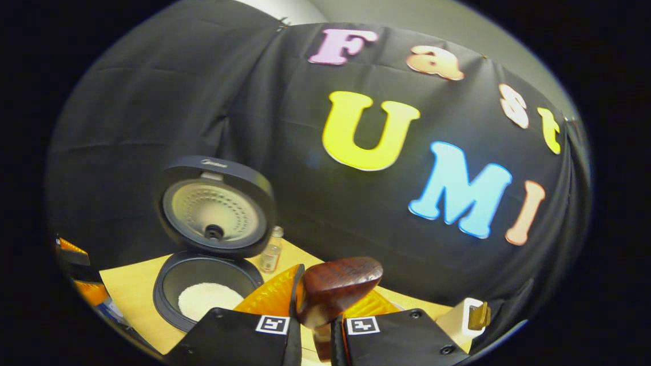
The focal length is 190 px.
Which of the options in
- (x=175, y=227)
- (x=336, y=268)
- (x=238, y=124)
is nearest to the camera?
(x=336, y=268)

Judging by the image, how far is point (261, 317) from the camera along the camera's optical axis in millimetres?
59

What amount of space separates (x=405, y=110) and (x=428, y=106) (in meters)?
0.102

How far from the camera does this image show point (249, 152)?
0.909 meters

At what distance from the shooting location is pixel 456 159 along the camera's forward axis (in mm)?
519

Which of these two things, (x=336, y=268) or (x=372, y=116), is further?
(x=372, y=116)

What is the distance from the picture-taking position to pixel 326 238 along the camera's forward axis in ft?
2.288

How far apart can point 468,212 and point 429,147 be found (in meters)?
0.303

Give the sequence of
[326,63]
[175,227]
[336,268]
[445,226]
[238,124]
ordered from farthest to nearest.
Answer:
[238,124], [326,63], [445,226], [175,227], [336,268]

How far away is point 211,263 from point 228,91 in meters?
1.038

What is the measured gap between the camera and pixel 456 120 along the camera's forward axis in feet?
1.682

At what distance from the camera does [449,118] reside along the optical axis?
1.715 ft

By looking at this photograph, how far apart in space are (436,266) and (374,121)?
0.664m

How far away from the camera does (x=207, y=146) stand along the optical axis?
0.896 m

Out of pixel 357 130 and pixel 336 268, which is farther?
pixel 357 130

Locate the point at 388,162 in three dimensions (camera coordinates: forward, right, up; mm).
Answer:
(608, 219, 81)

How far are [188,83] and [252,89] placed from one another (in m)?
0.389

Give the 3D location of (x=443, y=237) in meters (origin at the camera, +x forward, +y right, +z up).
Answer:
(0.538, 0.430, -0.216)

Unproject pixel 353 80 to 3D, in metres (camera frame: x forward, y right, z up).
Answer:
(0.651, 0.121, 0.484)

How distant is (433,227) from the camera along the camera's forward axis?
0.554 m

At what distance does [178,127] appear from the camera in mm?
686

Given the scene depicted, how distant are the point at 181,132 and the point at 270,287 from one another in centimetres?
102.8
